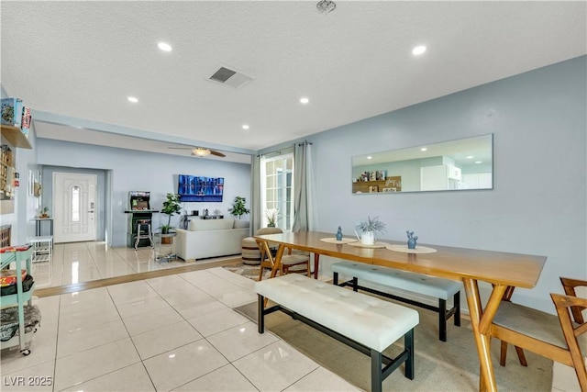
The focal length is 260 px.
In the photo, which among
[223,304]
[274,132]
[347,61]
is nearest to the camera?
[347,61]

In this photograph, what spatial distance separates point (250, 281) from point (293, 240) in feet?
4.83

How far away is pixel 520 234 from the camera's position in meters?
2.57

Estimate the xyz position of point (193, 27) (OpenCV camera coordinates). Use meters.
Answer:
(-0.75, -1.27, 1.92)

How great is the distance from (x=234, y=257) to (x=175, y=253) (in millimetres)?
1258

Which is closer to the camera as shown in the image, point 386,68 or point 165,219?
point 386,68

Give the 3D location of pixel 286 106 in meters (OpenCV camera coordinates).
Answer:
(-0.09, -1.23, 3.51)

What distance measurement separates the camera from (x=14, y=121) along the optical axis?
237 centimetres

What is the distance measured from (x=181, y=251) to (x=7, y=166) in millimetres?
3071

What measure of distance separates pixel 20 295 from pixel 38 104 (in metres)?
2.76

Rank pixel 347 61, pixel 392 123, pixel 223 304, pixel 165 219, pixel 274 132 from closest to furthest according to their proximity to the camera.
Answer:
1. pixel 347 61
2. pixel 223 304
3. pixel 392 123
4. pixel 274 132
5. pixel 165 219

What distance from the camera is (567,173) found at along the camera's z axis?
7.66 feet

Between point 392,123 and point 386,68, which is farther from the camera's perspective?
point 392,123

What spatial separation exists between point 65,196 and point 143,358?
753cm

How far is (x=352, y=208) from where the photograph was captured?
13.6 ft

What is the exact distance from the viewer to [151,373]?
1.84 meters

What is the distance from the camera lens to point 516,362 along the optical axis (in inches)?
77.9

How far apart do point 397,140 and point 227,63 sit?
2.43 metres

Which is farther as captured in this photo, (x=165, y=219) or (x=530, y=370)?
(x=165, y=219)

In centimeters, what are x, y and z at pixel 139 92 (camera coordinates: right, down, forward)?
(-184, -124, 307)

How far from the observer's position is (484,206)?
2.79 m

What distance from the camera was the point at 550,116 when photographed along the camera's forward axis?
95.4 inches

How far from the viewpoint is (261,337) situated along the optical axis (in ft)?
7.69
